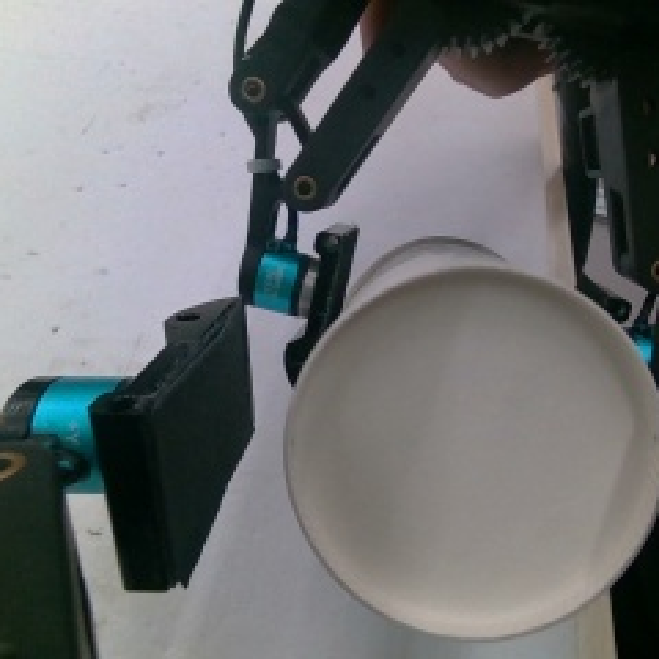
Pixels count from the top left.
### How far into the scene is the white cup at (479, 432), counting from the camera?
0.09 m

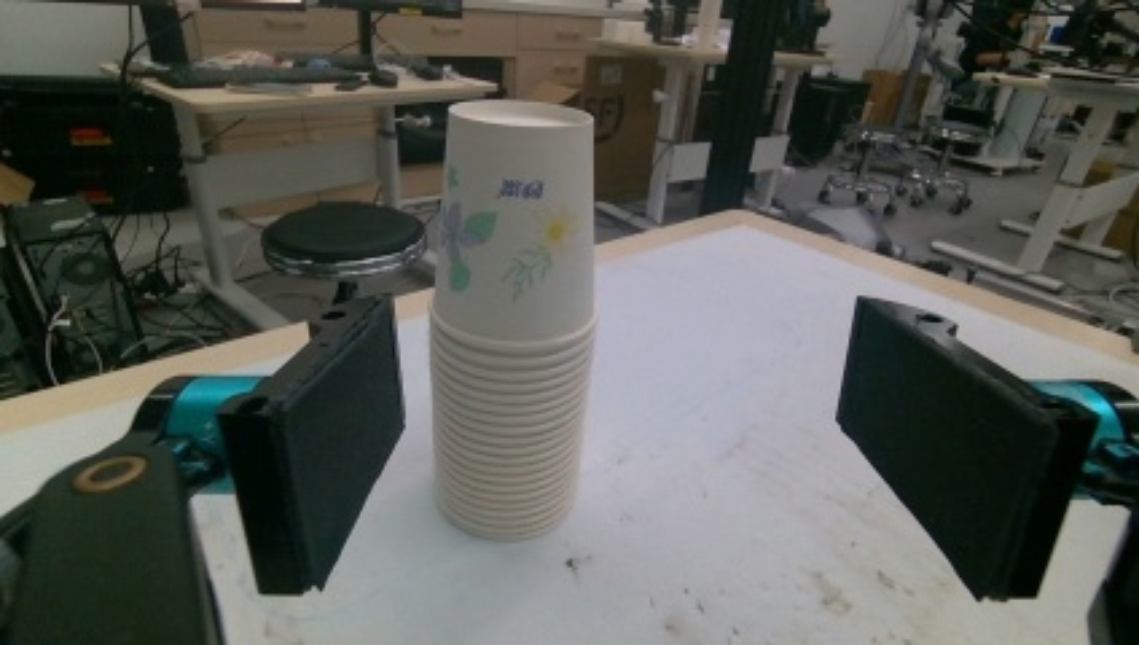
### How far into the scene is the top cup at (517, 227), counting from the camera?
0.20 m

